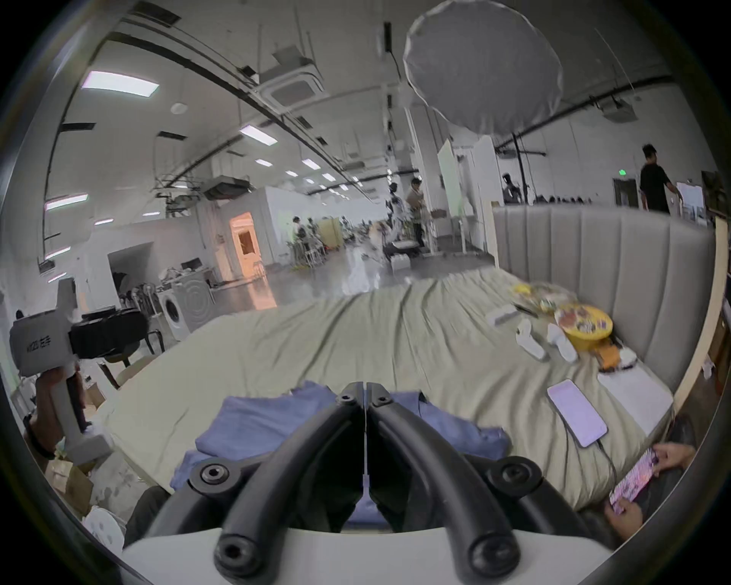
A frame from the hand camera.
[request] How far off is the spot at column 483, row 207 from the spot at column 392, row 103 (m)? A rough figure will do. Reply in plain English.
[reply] The spot at column 483, row 207 lies at a distance from the spot at column 392, row 103 of about 5.2 metres.
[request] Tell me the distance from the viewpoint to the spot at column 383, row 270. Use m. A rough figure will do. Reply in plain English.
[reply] The spot at column 383, row 270 sits 3.8 metres from the camera.
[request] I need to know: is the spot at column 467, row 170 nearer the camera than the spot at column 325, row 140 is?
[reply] yes
